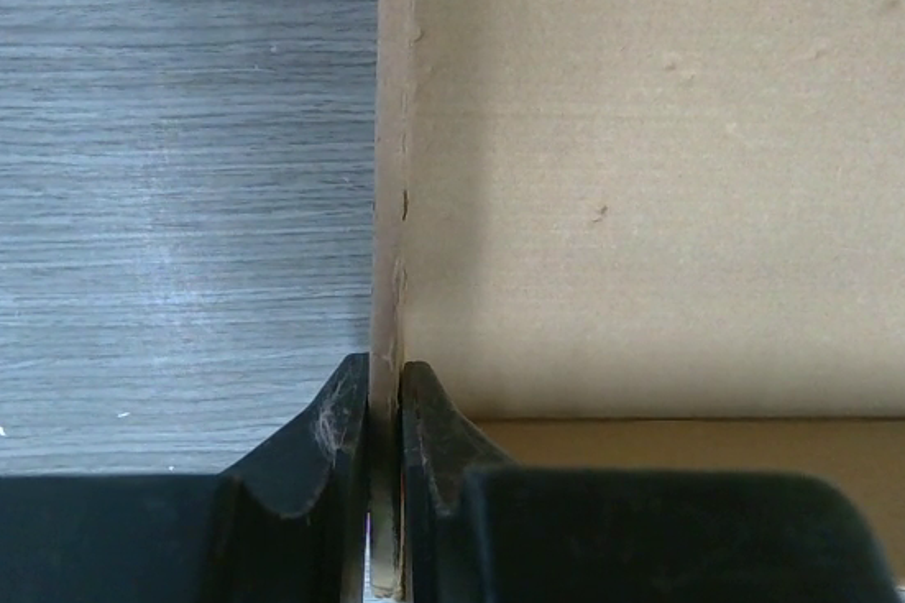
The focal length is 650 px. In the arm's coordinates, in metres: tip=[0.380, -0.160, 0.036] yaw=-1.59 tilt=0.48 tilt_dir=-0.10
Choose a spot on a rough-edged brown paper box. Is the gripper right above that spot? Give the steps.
Rough-edged brown paper box: at (644, 117)
Spot straight below the gripper: (379, 365)
Gap right in the image ≈ 0.063 m
Gap up in the image ≈ 0.054 m
Image right, in the arm's axes = (cos(yaw), sin(yaw)) = (cos(-1.59), sin(-1.59)) = (-0.019, -1.000)
Image up, in the arm's axes = (-sin(yaw), cos(yaw)) = (1.000, -0.019)
Move = gap right × image right + gap up × image up = 0.063 × (-0.019, -1.000) + 0.054 × (1.000, -0.019) = (0.053, -0.064) m
Target = tip + move = (0.380, -0.160) + (0.053, -0.064) = (0.433, -0.224) m
Distance to move = √(0.053² + (-0.064)²) = 0.083 m
Lined up (within 0.02 m)? 0.083 ≥ 0.02, so no
